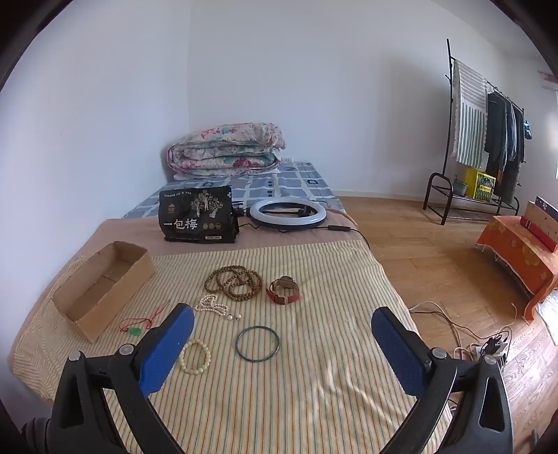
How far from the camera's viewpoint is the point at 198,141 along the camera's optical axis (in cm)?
111.6

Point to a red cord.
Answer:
[134, 330]

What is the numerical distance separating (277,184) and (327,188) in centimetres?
26.1

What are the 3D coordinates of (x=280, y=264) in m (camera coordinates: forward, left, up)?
(0.488, 0.000, -0.049)

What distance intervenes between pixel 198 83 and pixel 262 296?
1759mm

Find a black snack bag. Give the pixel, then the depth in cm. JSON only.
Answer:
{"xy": [199, 215], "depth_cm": 56.1}

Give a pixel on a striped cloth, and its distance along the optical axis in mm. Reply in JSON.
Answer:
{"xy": [314, 349], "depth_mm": 303}

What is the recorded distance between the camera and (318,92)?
1378 millimetres

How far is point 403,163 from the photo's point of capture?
65.85 inches

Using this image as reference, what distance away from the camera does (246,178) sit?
1.220 m

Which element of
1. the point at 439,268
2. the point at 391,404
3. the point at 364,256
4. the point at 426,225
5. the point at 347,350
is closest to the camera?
the point at 391,404

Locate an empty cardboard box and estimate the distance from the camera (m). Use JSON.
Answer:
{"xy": [101, 290], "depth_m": 0.378}

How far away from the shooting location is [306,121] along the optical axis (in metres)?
1.515

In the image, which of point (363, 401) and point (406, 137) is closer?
point (363, 401)

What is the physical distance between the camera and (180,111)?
50.52 inches

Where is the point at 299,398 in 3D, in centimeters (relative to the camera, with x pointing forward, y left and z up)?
(23.3, -2.6, -21.1)

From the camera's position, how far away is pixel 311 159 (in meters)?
1.687

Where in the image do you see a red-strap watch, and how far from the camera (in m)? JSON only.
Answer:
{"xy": [284, 291], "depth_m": 0.422}

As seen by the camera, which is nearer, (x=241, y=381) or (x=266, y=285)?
(x=241, y=381)

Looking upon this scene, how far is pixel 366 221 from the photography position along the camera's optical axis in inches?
56.66

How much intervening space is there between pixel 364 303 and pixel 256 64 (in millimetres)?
1768

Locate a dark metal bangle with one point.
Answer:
(258,344)

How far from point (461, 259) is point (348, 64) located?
1.681 meters
